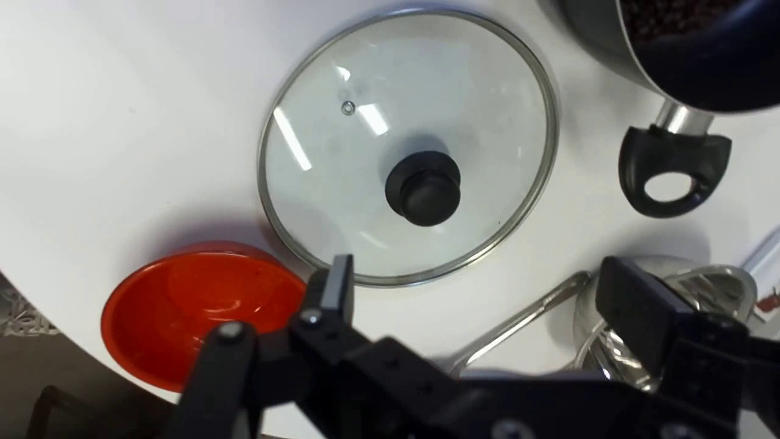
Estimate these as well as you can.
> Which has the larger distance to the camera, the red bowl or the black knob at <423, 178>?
red bowl
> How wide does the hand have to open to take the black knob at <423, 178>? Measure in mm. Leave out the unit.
54
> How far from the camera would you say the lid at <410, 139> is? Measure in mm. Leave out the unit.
355
